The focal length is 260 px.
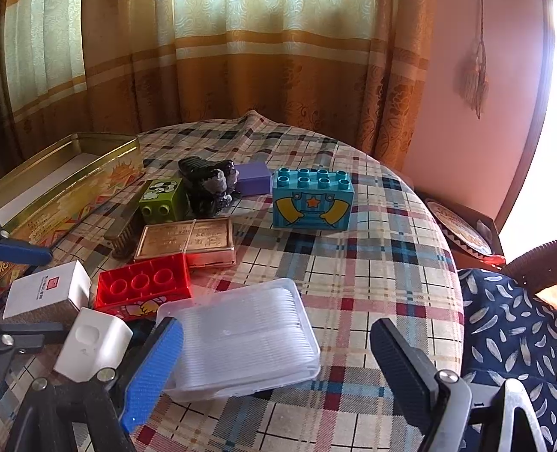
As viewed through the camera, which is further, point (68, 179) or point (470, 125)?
point (470, 125)

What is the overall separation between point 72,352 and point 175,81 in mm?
726

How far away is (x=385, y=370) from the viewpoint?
8.4 centimetres

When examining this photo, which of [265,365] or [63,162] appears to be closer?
[265,365]

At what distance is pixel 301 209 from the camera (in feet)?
0.670

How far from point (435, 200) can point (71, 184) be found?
87.3 cm

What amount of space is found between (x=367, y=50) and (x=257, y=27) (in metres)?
0.273

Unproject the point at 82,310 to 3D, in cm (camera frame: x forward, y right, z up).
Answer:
(12.1, -11.9, -4.9)

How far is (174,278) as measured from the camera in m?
0.149

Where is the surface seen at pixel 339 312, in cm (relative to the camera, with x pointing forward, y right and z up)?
(14.4, 3.6, -5.0)

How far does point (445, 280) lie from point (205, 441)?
180 mm

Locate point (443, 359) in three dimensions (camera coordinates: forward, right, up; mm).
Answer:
(112, 94, -73)

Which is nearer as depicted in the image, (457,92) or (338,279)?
(338,279)

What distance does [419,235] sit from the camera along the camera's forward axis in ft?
0.642

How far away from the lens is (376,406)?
96mm

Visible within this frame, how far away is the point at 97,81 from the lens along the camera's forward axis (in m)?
0.553

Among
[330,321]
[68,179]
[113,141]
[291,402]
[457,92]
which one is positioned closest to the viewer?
[291,402]

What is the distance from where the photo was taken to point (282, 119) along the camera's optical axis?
63.0 cm

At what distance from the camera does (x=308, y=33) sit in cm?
49.9

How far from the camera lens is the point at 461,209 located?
0.698 m

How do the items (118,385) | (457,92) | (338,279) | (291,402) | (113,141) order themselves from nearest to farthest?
(118,385) < (291,402) < (338,279) < (113,141) < (457,92)

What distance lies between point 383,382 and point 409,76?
0.580 metres

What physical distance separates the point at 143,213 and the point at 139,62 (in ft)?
2.311
